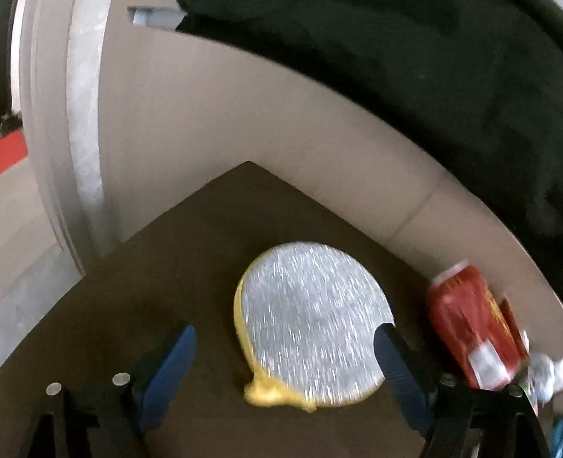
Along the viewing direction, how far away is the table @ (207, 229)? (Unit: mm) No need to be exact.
The depth is 173 mm.
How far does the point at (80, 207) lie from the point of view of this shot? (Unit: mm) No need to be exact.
It's about 441 mm away.
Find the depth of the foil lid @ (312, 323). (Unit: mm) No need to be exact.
Looks like 138 mm.
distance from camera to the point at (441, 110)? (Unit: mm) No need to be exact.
The depth is 143 mm.
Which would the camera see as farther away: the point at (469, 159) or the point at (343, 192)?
The point at (343, 192) is the more distant one.
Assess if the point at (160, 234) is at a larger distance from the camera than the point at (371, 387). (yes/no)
Yes.
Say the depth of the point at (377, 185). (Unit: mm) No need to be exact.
216 mm.
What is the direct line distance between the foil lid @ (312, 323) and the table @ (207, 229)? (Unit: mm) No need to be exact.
It comes to 92 mm.
